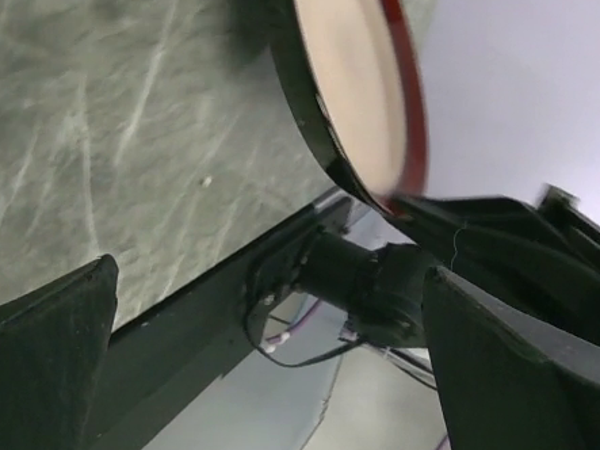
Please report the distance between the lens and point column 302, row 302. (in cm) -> 57.5 cm
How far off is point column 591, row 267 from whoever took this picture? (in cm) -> 25.2 cm
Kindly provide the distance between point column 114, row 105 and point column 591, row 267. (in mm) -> 232 mm
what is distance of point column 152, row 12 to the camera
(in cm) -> 23.0 cm
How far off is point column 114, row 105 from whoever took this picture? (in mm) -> 232 mm
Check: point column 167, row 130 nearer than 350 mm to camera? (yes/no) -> yes
